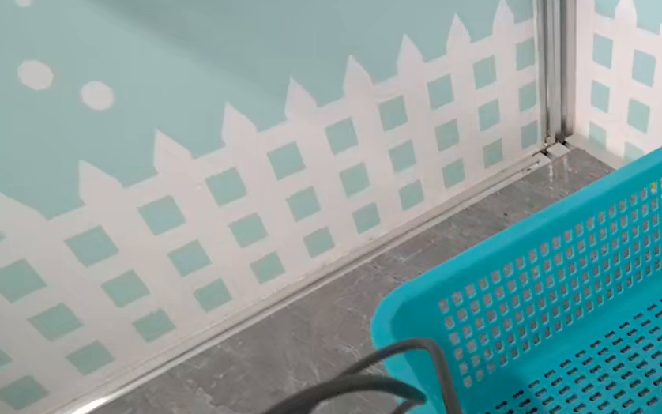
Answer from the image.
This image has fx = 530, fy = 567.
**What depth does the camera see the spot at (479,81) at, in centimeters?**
60.7

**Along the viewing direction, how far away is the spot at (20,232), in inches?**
20.4

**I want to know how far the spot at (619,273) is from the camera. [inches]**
15.1

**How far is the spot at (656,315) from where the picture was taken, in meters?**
0.378

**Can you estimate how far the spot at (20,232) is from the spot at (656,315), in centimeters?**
52.4

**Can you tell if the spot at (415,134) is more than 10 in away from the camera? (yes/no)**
Yes

